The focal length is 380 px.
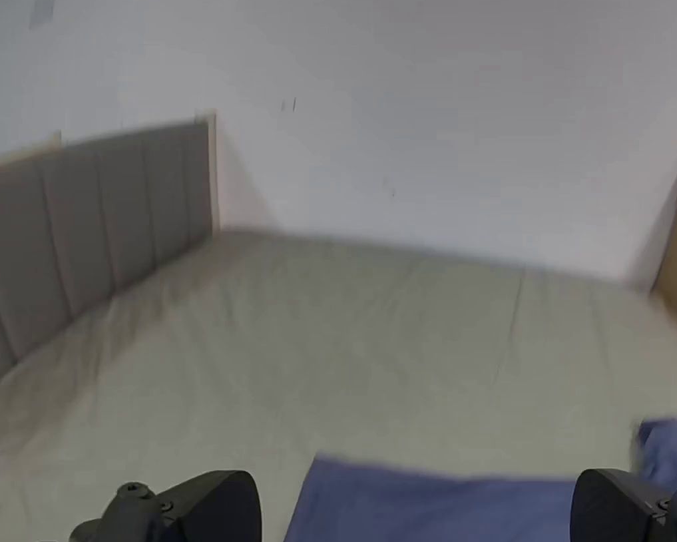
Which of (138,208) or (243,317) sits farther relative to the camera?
(138,208)

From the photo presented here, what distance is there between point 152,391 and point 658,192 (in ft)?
4.483

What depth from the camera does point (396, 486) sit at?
0.386 meters

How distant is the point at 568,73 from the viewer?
0.823m

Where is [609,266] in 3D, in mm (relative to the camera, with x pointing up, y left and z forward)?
(30, -852, 985)

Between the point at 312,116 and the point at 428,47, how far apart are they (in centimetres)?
38.9

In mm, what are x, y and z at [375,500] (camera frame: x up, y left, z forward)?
(-256, -32, 370)

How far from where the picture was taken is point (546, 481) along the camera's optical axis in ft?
1.197

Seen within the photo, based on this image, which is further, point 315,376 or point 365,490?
point 315,376

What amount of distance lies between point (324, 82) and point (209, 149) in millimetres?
416

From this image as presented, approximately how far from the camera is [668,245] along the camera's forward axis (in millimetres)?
875

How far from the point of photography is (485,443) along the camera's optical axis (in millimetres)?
439

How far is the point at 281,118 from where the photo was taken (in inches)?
43.71

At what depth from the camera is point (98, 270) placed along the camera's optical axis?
0.776 m

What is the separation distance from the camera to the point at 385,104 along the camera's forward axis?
3.330ft

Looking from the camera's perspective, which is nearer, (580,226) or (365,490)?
(365,490)

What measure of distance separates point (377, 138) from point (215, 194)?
568mm

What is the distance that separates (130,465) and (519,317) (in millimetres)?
762

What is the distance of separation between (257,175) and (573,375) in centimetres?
105.8

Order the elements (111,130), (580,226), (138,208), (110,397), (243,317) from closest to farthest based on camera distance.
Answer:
(110,397)
(243,317)
(138,208)
(580,226)
(111,130)

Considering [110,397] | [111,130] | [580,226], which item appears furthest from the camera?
[111,130]

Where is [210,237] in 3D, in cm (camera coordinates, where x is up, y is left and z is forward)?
(11.1, 41.9, 119.4)

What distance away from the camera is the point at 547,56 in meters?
0.825
